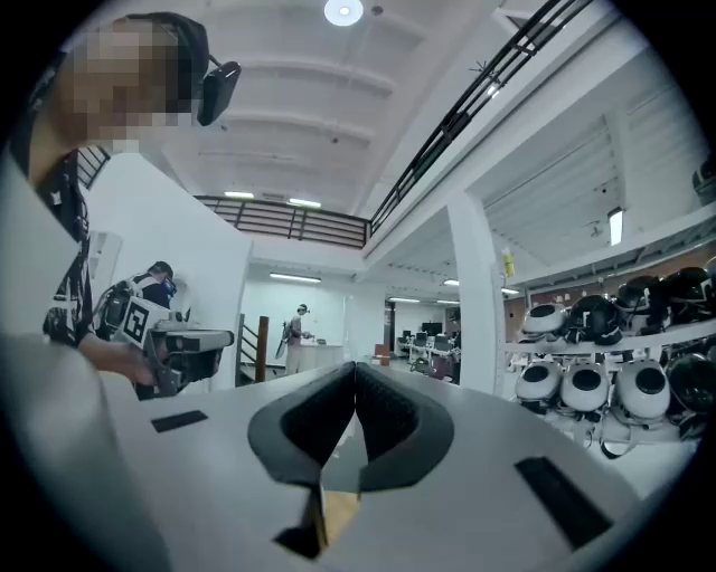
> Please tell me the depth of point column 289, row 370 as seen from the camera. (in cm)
The depth is 313.2 cm.
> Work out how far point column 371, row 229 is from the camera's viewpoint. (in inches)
It's 145.6 in away.
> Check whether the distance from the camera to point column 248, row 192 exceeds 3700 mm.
Yes
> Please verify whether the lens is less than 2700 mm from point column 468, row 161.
Yes
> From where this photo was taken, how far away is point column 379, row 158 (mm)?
Somewhere near 3319 mm.
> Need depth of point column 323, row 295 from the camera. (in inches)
Maybe 164.0 in.
